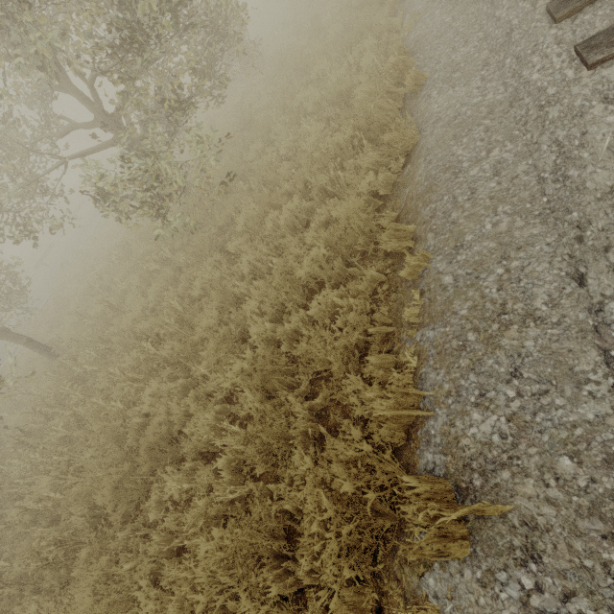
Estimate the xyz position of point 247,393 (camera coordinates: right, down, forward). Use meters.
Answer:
(-0.68, 1.00, 3.55)

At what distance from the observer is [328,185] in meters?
5.19

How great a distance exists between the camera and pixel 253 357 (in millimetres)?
4379

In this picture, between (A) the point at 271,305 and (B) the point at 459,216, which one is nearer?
(B) the point at 459,216

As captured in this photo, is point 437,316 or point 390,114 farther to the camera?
point 390,114

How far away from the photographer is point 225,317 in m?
5.11

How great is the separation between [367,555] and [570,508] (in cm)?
144

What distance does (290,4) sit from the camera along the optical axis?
14.2 m

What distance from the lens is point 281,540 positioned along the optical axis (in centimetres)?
297

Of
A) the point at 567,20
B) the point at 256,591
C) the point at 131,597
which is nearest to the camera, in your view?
the point at 256,591

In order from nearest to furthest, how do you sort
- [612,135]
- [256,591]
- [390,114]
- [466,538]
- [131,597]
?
[466,538]
[612,135]
[256,591]
[131,597]
[390,114]

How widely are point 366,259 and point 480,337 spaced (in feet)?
7.01

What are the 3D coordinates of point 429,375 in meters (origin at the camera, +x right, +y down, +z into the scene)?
(1.03, 0.58, 2.58)

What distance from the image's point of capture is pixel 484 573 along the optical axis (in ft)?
5.75

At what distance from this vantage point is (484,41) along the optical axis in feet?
13.5

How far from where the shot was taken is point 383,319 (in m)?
3.43

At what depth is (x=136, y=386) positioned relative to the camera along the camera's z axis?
5312 mm

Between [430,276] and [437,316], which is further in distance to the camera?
[430,276]

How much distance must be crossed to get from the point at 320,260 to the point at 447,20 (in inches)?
181

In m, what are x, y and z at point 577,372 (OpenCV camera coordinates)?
(1.68, 0.41, 1.91)

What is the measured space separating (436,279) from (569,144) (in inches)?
59.0

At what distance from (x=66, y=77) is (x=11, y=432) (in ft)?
30.5

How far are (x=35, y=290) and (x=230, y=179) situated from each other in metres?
22.1
